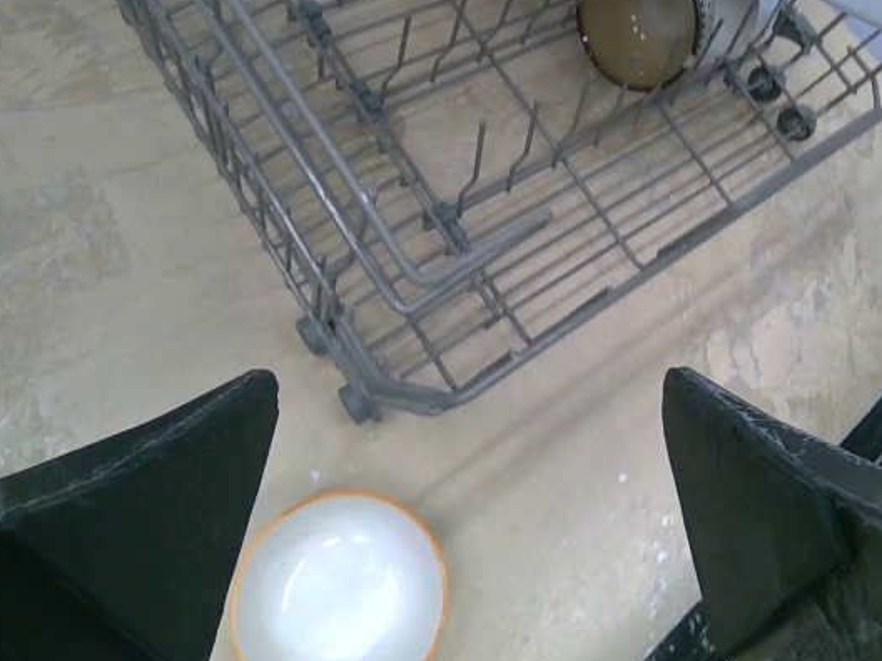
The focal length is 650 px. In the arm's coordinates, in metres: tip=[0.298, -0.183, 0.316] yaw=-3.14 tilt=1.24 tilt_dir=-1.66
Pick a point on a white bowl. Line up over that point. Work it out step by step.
White bowl: at (341, 586)
Where the gripper would land: (365, 489)
Offset right in the image: about -0.010 m
Offset up in the image: about -0.056 m
Image right, in the arm's axes = (cos(yaw), sin(yaw)) = (cos(-3.14), sin(-3.14)) = (-1.000, -0.002)
Image up, in the arm's axes = (-sin(yaw), cos(yaw)) = (0.002, -1.000)
Move = offset right * image right + offset up * image up = -0.010 * (-1.000, -0.002) + (-0.056) * (0.002, -1.000) = (0.010, 0.056) m
Target = tip + move = (0.298, -0.183) + (0.010, 0.056) = (0.308, -0.127) m
Length of the move = sqrt(0.010^2 + 0.056^2) = 0.057 m
Lined up before the move (within 0.02 m)? 0.057 >= 0.02, so no
